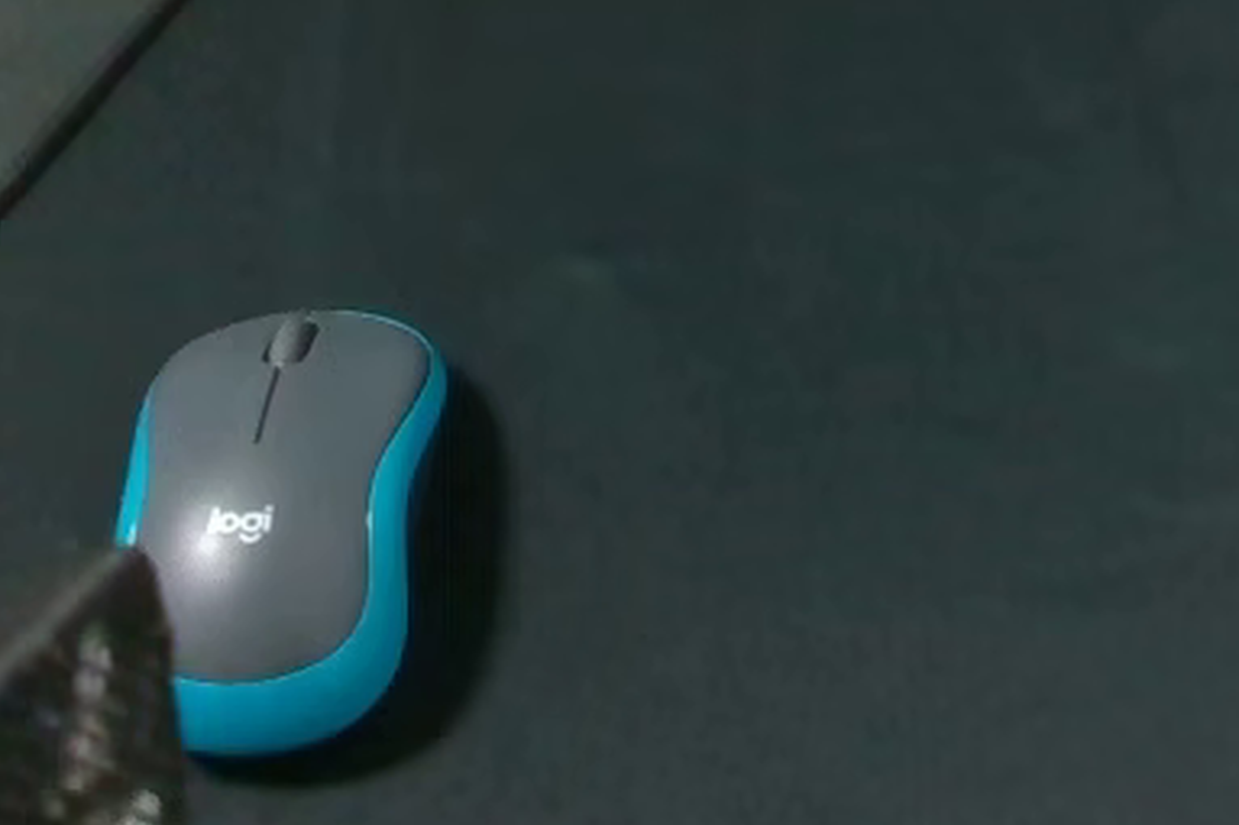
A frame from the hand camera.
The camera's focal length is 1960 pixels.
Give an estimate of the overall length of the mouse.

3.4 inches

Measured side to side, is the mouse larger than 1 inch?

yes

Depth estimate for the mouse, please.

14.9 inches

